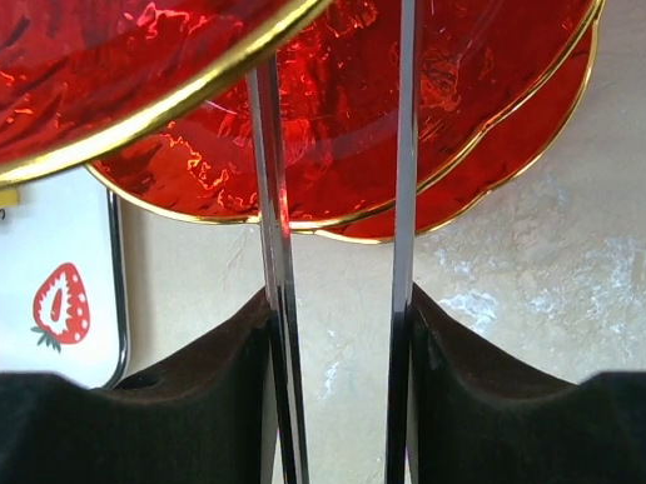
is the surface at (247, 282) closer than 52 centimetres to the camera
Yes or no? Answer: Yes
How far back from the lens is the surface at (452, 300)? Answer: Roughly 28 centimetres
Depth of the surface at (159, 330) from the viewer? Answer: Roughly 34 centimetres
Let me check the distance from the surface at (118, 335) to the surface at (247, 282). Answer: Roughly 9 centimetres
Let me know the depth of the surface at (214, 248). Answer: Roughly 32 centimetres
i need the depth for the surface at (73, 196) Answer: Roughly 33 centimetres
